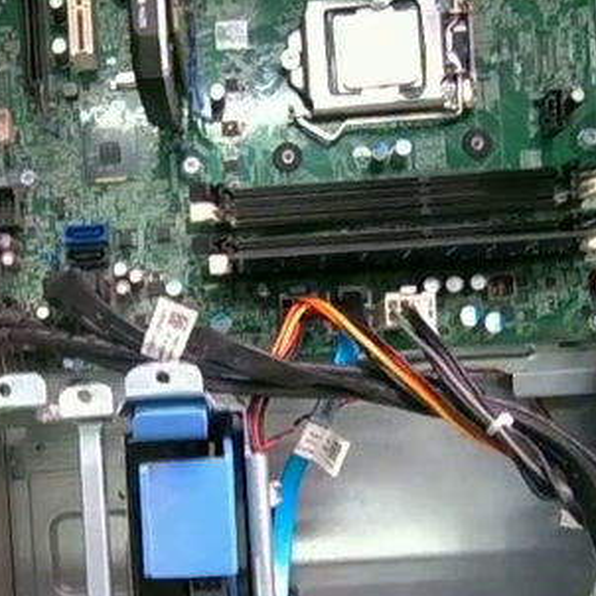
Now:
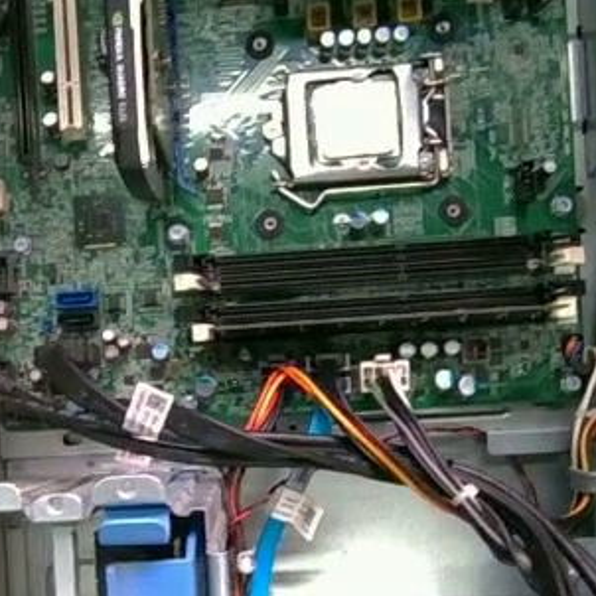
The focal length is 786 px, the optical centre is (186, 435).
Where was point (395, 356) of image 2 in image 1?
[420, 289]
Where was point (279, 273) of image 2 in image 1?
[297, 206]
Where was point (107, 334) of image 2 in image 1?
[119, 269]
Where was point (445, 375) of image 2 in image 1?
[470, 312]
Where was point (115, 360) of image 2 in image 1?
[126, 297]
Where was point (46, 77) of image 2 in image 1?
[55, 2]
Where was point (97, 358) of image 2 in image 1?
[108, 293]
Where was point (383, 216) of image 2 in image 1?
[405, 148]
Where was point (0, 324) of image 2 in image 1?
[6, 259]
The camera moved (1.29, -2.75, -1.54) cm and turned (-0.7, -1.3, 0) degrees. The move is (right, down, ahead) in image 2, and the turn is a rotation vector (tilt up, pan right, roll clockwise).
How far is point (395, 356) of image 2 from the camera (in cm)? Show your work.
In image 1: (420, 289)
Lens distortion: small
Corrected for the turn = (420, 289) rotated by (0.7, 1.3, 0) degrees = (440, 278)
Parallax in y = 278 − 356 = -78 px
Pixels from centre = 278 − 435 = -157 px
Depth = (focal length × move down − pixels from centre × move ahead) / parallax = (786 × (-2.75) − (-157) × (-1.54)) / (-78) = (-2161.5 − 241.78) / (-78) = -2403.28 / (-78) = 30.8 cm
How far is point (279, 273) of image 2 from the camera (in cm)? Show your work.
In image 1: (297, 206)
Lens distortion: small
Corrected for the turn = (297, 206) rotated by (0.7, 1.3, 0) degrees = (316, 195)
Parallax in y = 195 − 273 = -78 px
Pixels from centre = 195 − 435 = -240 px
Depth = (focal length × move down − pixels from centre × move ahead) / parallax = (786 × (-2.75) − (-240) × (-1.54)) / (-78) = (-2161.5 − 369.6) / (-78) = -2531.1 / (-78) = 32.4 cm
